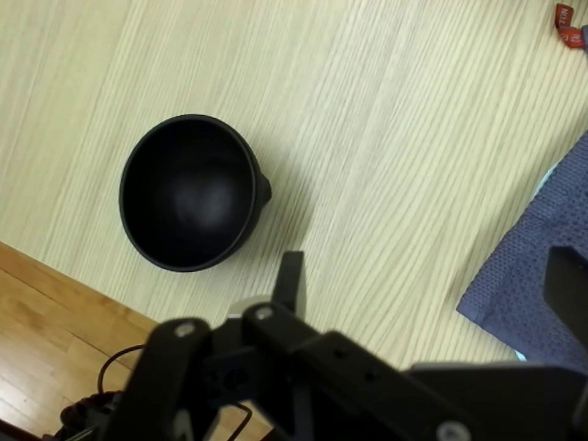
(1) In the real world, how wide is the black footed bowl? Use cm. Just the number.
Solution: 12.3
(2) So how far away from us is the black footed bowl in this picture? Use cm. Just the number.
Solution: 39.0
